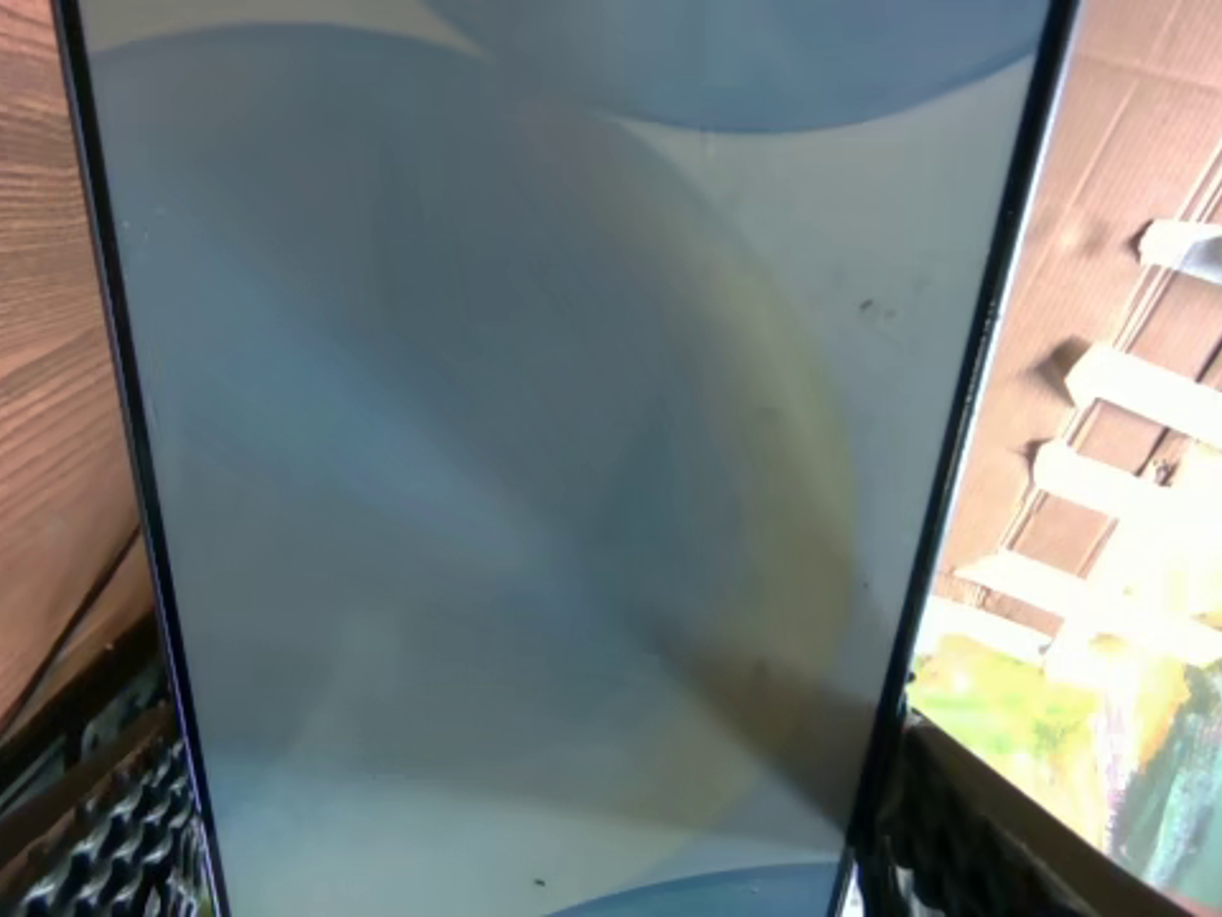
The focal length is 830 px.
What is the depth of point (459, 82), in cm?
6.5
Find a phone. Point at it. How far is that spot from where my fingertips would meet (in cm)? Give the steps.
Where the fingertips would meet: at (489, 752), depth: about 9.5 cm
Phone: at (556, 255), depth: about 7.0 cm
Ahead = object depth - fingertip depth = 7.0 - 9.5 = -2.5 cm
Right of the fingertips: about 0.6 cm
Down from the fingertips: about -5.1 cm
Distance = sqrt(ahead^2 + right^2 + down^2) = sqrt((-2.5)^2 + 0.6^2 + (-5.1)^2) = 5.7 cm
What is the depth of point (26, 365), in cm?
33.1
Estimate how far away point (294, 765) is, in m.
0.09
